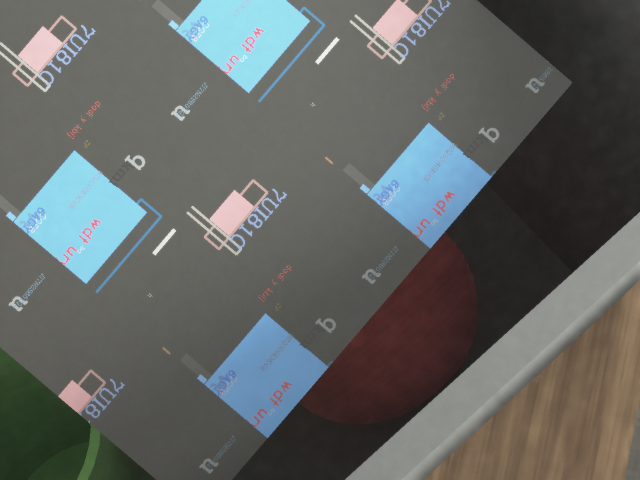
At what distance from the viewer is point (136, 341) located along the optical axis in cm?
36.2

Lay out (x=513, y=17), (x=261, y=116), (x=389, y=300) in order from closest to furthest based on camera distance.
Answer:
(x=261, y=116)
(x=513, y=17)
(x=389, y=300)

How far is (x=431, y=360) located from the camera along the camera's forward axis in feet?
1.529

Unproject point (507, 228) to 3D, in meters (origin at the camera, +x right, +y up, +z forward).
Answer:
(0.074, 0.005, 0.549)

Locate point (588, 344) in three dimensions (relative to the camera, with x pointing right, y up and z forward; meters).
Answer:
(0.105, -0.041, 0.540)

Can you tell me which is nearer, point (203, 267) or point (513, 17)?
point (203, 267)

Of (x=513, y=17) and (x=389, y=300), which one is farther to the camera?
(x=389, y=300)

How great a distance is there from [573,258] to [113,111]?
9.18 inches

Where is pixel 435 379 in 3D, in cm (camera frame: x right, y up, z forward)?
(3.9, -4.8, 47.3)

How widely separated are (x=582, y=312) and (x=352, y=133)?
0.265ft

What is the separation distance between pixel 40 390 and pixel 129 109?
0.113 meters

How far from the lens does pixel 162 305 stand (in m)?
0.362

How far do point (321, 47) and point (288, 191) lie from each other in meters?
0.038

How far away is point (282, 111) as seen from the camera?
361 millimetres

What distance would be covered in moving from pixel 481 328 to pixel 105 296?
21.4cm

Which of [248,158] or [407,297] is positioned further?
[407,297]

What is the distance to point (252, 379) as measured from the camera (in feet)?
1.189

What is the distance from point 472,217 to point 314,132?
20.0 centimetres

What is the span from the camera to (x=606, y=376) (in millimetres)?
537

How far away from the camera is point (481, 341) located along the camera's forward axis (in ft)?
1.761

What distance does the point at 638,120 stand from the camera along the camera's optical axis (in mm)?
408

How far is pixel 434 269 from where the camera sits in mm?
468

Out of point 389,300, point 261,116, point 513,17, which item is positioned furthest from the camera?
point 389,300
